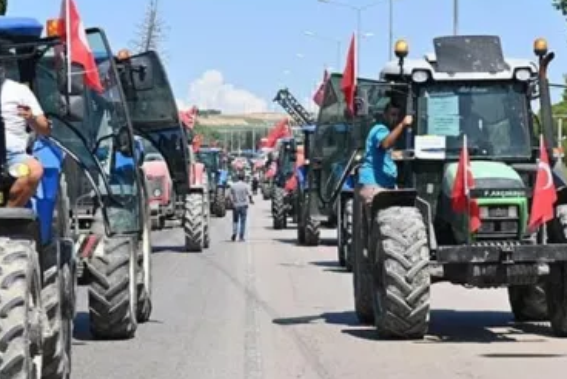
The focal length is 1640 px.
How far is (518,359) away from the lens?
44.4 feet

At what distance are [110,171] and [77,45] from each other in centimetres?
270

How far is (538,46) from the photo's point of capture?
51.9 feet

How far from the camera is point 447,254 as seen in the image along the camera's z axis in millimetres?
14600

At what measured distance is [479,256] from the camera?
48.0ft

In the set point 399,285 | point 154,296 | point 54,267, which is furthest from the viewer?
point 154,296

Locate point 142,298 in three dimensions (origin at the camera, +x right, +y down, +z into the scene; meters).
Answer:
(-1.42, 1.10, 16.47)

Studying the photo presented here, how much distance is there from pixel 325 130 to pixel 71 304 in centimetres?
1997

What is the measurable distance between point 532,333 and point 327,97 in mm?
16377

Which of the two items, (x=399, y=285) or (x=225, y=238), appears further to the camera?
(x=225, y=238)

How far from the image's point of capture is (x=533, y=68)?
16337 mm

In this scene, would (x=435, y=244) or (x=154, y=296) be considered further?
(x=154, y=296)

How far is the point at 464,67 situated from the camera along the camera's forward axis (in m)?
16.3

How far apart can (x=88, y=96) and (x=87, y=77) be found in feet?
6.76

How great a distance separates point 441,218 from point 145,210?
2.98 meters

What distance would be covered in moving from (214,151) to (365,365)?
39142 mm

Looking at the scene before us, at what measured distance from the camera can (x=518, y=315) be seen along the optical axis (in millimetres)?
16863

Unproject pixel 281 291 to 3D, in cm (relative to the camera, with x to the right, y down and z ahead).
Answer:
(-3, 134, 2140)

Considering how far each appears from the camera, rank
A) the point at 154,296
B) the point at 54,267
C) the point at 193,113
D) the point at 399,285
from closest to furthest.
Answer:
the point at 54,267 → the point at 399,285 → the point at 154,296 → the point at 193,113

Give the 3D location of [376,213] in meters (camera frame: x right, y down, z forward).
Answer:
(0.86, 0.22, 15.06)

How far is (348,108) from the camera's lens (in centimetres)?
1731

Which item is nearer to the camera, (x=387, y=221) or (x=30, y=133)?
(x=30, y=133)

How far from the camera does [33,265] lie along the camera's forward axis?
9934mm
